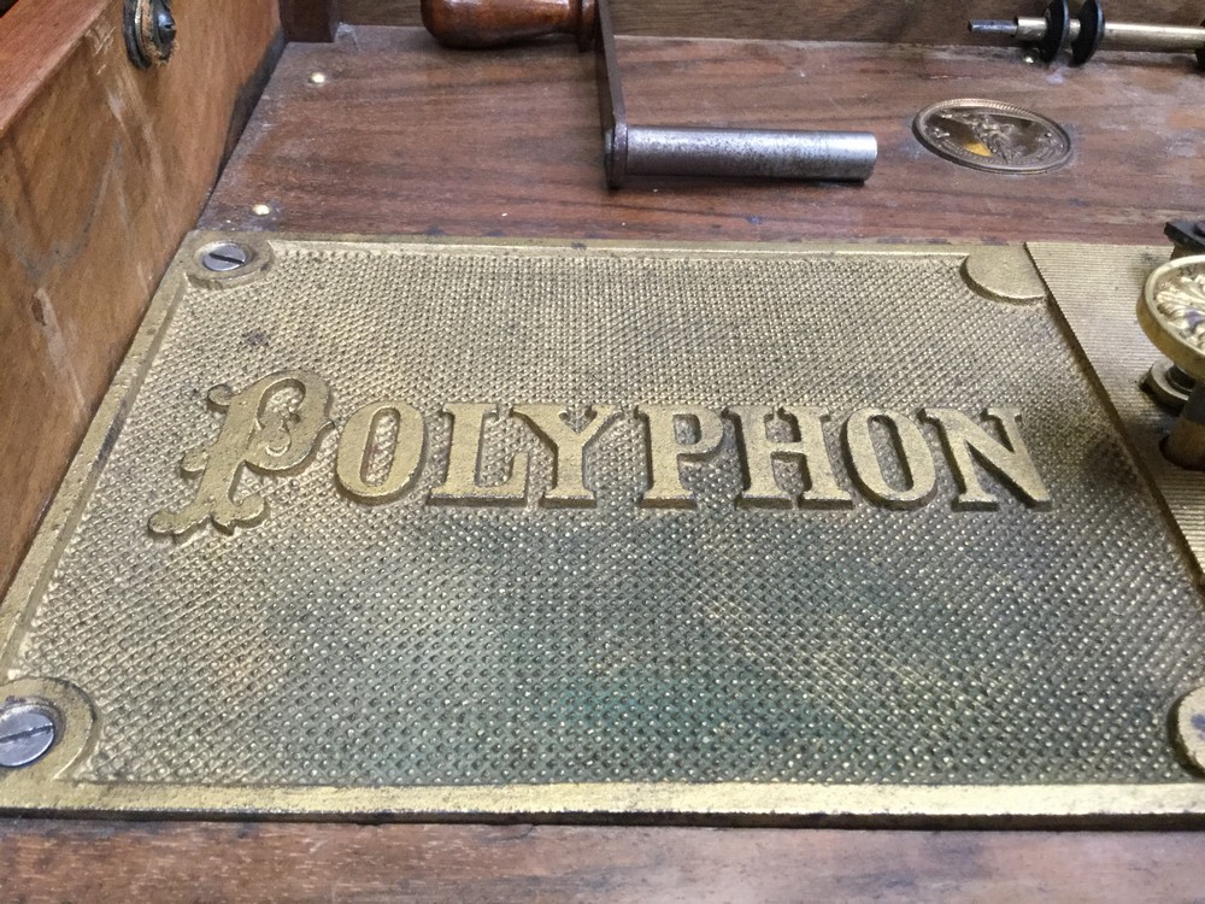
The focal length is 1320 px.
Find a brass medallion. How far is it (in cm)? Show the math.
Location: (993, 136)
Opposite edges: (912, 123), (1070, 150)
Apparent span = √((1070 - 912)² + (150 - 123)²) = 160 px
Physical span ≈ 3.3 cm
Depth = focal length · physical span / apparent span = 1320 · 3.3 / 160 = 27.2 cm
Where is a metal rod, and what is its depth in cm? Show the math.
Location: (750, 152)
Opposite edges: (629, 150), (877, 154)
Apparent span = √((877 - 629)² + (154 - 150)²) = 248 px
Physical span ≈ 4.8 cm
Depth = focal length · physical span / apparent span = 1320 · 4.8 / 248 = 25.5 cm
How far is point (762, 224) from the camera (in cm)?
25.0
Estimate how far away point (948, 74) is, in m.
0.30
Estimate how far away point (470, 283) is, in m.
0.23
